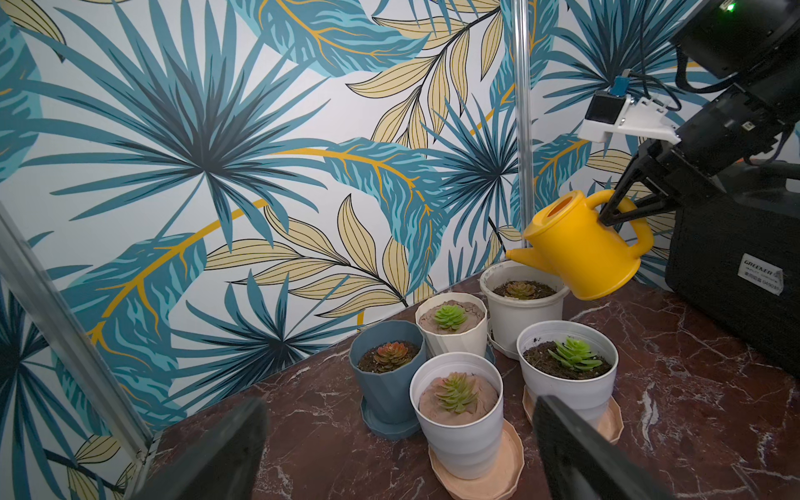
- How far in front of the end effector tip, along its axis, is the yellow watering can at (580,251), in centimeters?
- 27.0 centimeters
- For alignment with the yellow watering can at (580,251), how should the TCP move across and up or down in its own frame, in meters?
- 0.242 meters right / 0.084 meters down
